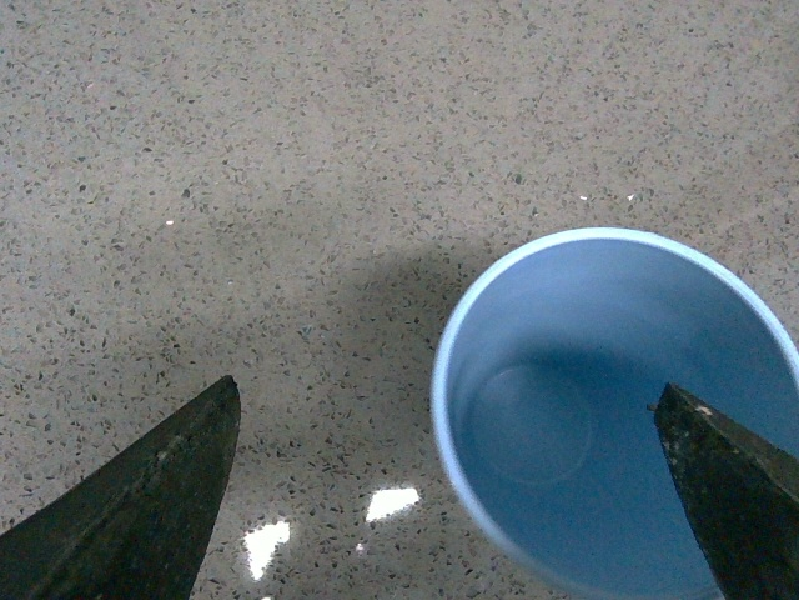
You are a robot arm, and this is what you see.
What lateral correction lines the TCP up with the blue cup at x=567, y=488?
It's 2.1 in right.
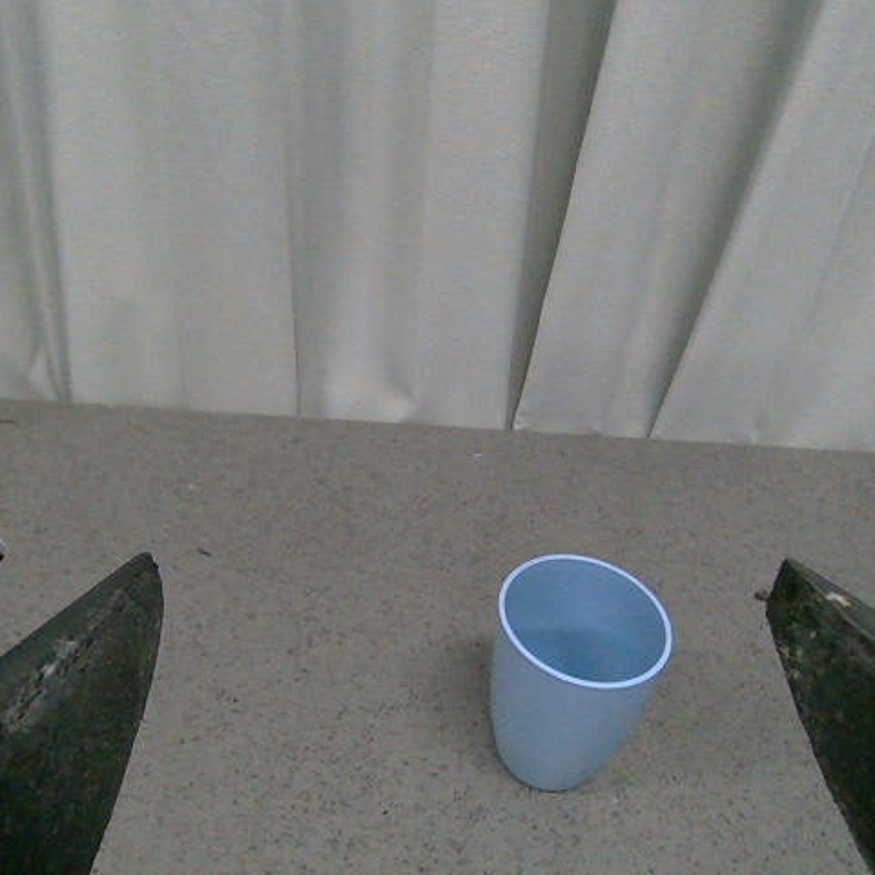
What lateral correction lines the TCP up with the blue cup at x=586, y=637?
It's 3.6 in right.
